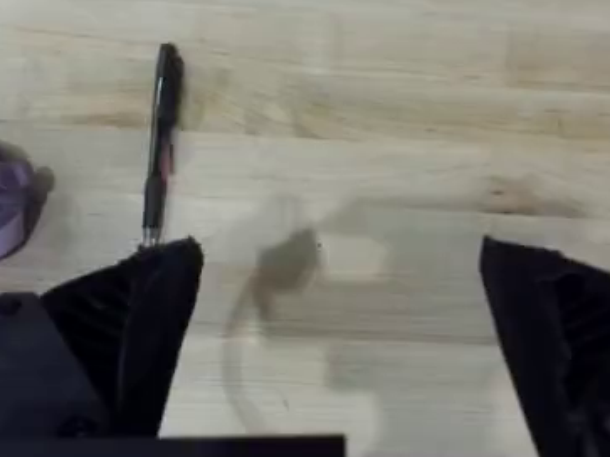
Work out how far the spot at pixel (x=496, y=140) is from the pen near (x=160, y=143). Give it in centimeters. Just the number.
23.4
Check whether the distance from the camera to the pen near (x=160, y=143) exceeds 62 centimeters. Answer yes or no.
no
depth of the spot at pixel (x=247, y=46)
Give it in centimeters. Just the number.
43.0
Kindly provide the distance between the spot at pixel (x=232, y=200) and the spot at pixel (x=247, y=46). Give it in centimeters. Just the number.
10.9
